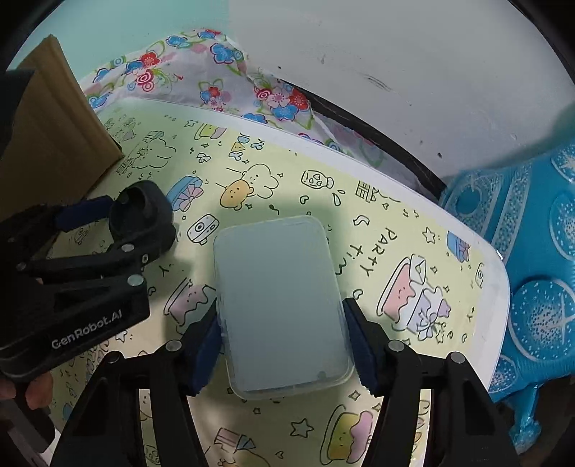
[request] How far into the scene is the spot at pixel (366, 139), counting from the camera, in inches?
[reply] 17.3 inches
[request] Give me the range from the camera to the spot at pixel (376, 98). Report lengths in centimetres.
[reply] 32.4 centimetres
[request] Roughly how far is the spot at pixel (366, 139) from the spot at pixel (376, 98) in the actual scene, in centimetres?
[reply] 12.2 centimetres
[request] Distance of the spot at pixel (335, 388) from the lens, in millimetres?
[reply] 106 millimetres
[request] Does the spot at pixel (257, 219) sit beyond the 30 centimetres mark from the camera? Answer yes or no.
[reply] no
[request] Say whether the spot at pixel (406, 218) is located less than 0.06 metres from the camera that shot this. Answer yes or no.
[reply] no
